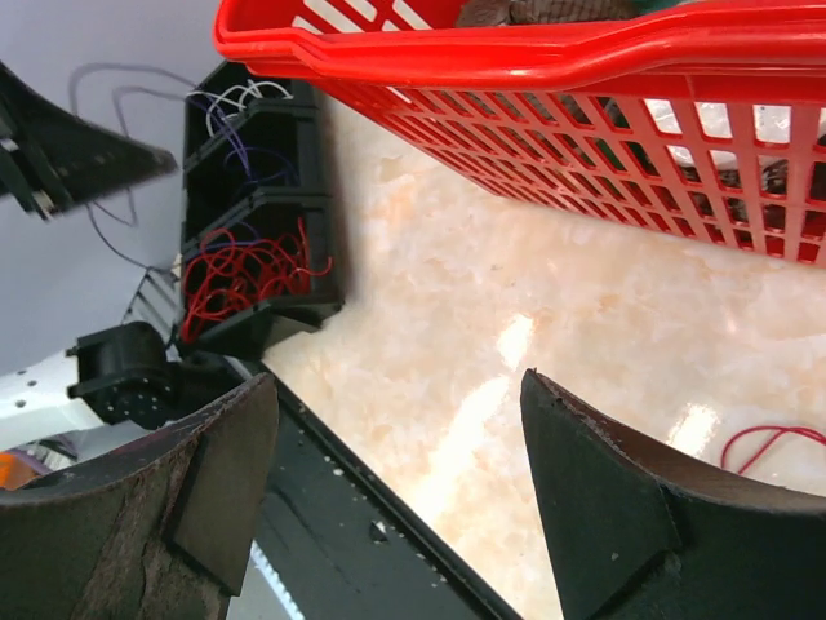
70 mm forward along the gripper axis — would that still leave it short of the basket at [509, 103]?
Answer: yes
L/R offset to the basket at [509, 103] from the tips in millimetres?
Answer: 44 to the right
